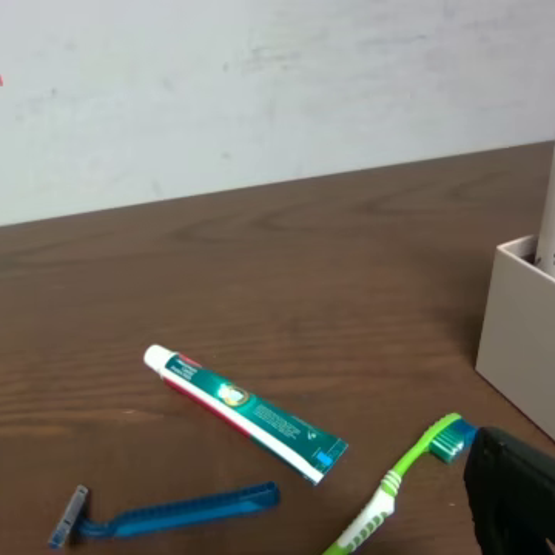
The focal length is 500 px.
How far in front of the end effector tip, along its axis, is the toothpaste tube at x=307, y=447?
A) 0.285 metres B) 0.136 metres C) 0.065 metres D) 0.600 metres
B) 0.136 metres
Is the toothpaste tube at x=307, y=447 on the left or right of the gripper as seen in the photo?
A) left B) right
B) right
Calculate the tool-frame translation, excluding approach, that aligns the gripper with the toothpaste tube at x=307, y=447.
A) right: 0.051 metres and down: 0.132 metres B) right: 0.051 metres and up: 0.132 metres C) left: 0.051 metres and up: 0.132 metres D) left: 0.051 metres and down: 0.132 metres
A) right: 0.051 metres and down: 0.132 metres
